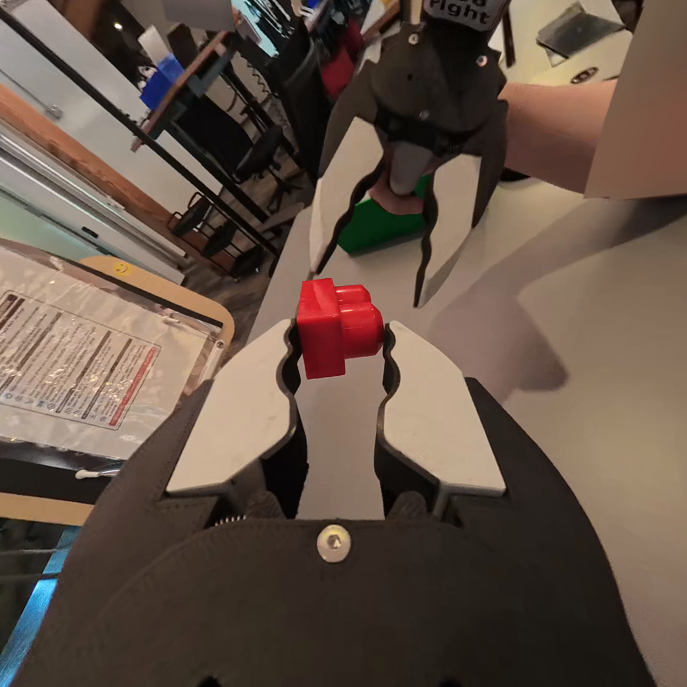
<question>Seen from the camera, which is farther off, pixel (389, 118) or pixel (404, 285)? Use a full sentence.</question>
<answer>Out of pixel (389, 118) and pixel (404, 285), the one further from the camera is pixel (404, 285).</answer>
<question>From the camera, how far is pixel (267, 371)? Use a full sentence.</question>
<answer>The camera is separated from pixel (267, 371) by 9.4 centimetres.</answer>
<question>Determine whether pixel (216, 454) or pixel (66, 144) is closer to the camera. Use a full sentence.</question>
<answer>Between pixel (216, 454) and pixel (66, 144), the one closer to the camera is pixel (216, 454).</answer>
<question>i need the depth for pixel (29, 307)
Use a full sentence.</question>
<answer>The range from the camera to pixel (29, 307) is 36.4 centimetres.</answer>
